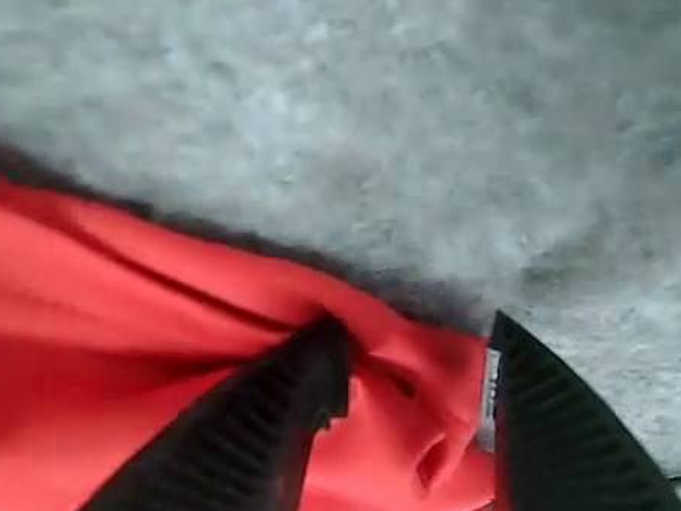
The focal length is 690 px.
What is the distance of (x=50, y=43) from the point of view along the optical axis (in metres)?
0.072

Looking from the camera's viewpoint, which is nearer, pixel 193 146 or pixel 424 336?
pixel 193 146

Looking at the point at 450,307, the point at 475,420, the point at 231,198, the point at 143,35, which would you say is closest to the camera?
the point at 143,35

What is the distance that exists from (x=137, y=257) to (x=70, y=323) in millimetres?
20

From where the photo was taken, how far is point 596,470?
0.296ft

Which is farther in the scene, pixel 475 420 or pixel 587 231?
pixel 475 420

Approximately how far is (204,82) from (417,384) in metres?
0.077

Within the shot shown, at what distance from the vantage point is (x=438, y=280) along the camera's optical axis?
111 millimetres

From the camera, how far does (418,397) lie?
13.6 centimetres

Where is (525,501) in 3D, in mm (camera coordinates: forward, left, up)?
(87, -23, -31)

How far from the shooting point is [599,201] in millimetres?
95

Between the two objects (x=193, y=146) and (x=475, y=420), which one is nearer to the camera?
(x=193, y=146)

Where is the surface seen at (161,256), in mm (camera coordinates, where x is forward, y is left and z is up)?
(103, 26, 0)

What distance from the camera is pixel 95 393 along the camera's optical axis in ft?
0.390

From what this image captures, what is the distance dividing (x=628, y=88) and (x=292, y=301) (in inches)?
2.39

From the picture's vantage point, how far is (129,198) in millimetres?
92

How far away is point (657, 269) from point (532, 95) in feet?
0.156

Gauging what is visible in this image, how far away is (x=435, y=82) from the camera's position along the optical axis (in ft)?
0.252

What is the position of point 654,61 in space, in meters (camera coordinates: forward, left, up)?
(0.075, -0.035, 0.022)

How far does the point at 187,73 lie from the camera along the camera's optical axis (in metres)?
0.075

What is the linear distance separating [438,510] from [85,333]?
0.349ft

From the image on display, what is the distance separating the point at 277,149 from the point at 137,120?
0.64 inches

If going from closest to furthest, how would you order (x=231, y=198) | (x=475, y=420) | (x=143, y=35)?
(x=143, y=35), (x=231, y=198), (x=475, y=420)
